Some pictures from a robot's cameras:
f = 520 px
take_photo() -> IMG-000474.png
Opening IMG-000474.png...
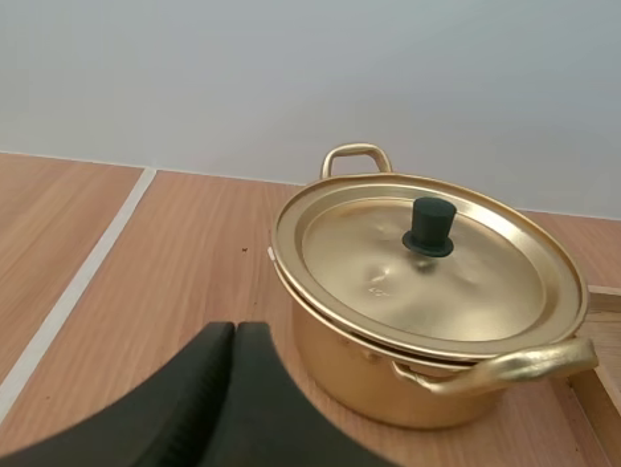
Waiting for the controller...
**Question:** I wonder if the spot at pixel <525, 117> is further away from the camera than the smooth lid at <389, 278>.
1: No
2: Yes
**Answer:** 2

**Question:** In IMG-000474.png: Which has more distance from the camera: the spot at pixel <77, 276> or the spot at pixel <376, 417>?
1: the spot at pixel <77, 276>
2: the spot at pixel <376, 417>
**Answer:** 1

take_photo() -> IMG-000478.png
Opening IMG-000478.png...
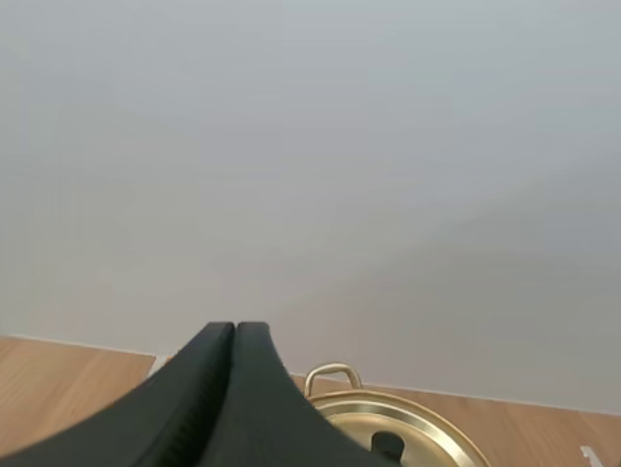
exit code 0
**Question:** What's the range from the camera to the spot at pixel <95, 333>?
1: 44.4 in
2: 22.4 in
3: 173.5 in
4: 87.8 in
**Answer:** 2

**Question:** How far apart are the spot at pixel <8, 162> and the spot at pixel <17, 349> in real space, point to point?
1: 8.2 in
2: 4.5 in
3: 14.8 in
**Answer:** 1

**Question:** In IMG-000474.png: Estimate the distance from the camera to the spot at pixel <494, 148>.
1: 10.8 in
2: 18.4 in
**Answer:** 2

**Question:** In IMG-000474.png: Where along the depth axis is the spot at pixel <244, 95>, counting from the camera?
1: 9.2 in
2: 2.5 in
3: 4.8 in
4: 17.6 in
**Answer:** 4

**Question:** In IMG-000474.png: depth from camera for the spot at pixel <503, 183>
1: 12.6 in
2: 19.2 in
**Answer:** 2

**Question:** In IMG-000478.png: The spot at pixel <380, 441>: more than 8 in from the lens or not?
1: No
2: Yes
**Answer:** 2

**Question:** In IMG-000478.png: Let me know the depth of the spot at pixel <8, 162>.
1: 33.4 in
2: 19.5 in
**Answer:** 2

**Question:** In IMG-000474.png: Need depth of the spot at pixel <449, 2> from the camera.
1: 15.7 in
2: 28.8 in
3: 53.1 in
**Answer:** 1

